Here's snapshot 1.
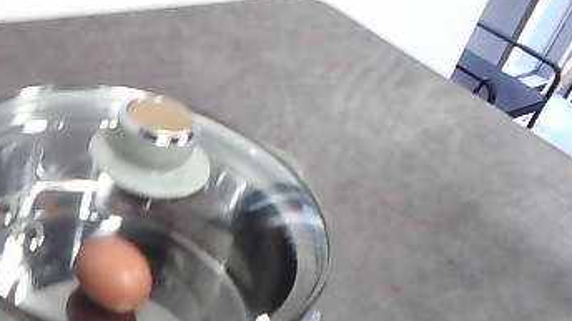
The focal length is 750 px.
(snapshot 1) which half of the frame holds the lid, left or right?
Left
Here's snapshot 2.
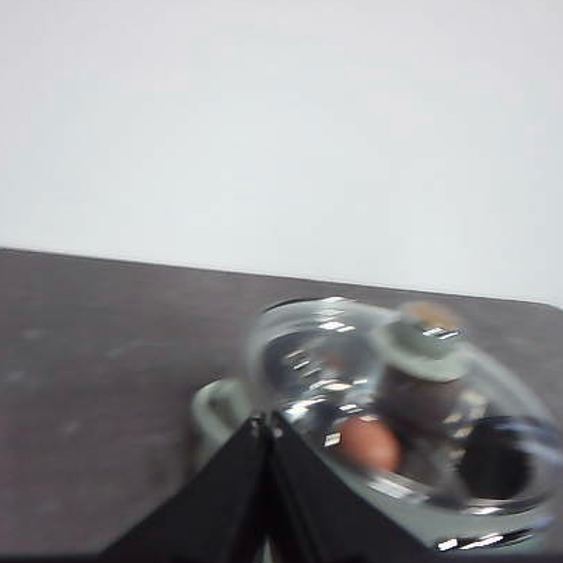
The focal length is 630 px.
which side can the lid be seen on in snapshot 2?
Right
